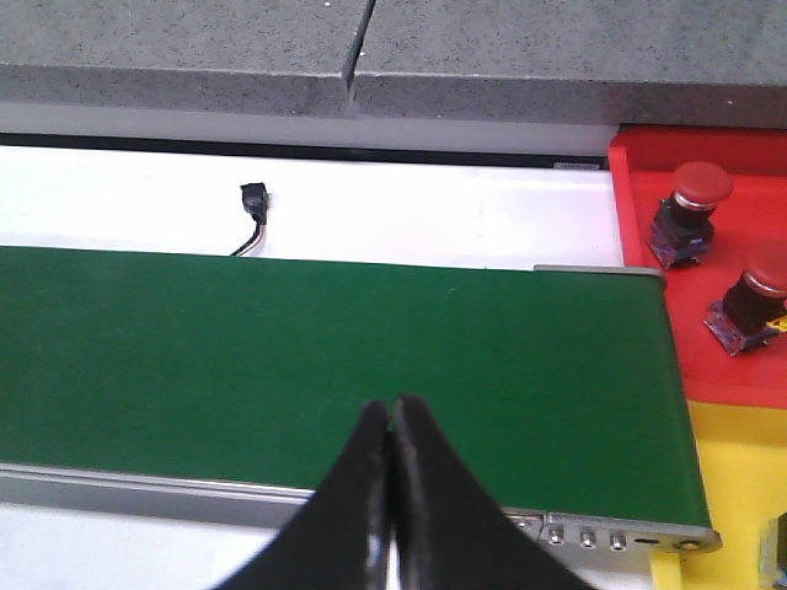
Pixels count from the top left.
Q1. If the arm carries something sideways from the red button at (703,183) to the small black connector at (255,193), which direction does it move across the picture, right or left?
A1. left

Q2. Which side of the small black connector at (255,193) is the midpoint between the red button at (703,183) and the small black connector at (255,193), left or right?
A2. right

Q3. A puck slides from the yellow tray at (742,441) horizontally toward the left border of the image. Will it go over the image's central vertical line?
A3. yes

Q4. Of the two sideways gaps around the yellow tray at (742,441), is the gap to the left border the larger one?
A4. yes

